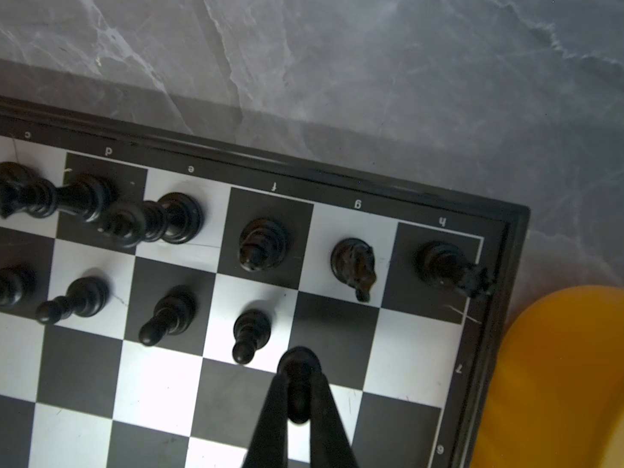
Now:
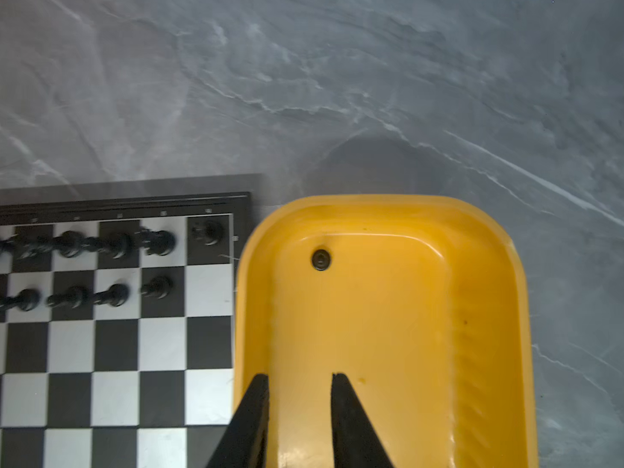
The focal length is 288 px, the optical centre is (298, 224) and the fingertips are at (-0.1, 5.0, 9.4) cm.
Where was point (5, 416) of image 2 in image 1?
[34, 466]
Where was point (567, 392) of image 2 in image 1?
out of view
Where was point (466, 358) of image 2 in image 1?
out of view
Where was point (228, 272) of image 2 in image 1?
[452, 337]
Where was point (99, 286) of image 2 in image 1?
[218, 302]
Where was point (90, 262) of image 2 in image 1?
[206, 257]
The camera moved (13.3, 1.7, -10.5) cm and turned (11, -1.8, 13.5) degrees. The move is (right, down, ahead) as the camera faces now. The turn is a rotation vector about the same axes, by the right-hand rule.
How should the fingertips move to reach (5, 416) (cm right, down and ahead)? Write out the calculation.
Match in image 1: (34, 466)
Lens distortion: small
With the camera's turn undone = (34, 466) rotated by (-11, 1.8, -13.5) degrees = (73, 643)
Disparity in y = 643 - 416 = 227 px
Pixels from centre = 643 - 224 = 419 px
Depth = (focal length * move down - pixels from centre * move ahead) / disparity = (288 * 1.7 - 419 * (-10.5)) / 227 = (489.6 - (-4399.5)) / 227 = 4889.1 / 227 = 21.5 cm
Right of the camera ~ -21.9 cm
Down from the camera ~ 13.5 cm
Offset = (right, down, depth) - fingertips = (-21.9, 13.5, 21.5) - (-0.1, 5.0, 9.4) = (-21.8, 8.5, 12.1) cm
Is that point where the fingertips would close? no
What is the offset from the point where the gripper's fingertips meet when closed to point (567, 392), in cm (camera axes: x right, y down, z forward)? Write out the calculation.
Match in image 1: out of view, so can't triangulate
Depth by eye ~ 21.1 cm
Right of the camera ~ 19.8 cm
Down from the camera ~ 11.6 cm
Offset = (right, down, depth) - fingertips = (19.8, 11.6, 21.1) - (-0.1, 5.0, 9.4) = (19.9, 6.6, 11.7) cm
Is that point where the fingertips would close? no
